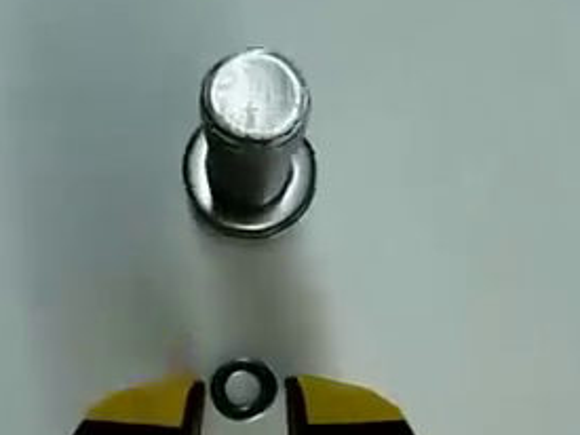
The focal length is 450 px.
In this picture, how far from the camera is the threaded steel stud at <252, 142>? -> 0.070 metres
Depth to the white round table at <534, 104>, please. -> 0.155 metres
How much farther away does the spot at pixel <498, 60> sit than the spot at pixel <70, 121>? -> 0.024 metres
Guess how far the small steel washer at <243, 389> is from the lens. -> 0.126 metres
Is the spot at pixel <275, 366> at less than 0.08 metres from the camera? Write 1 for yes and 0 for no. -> 0
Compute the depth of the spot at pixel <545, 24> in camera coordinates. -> 0.164 metres
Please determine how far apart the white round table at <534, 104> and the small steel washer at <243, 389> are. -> 0.149 metres
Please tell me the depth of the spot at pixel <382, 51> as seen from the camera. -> 0.150 metres
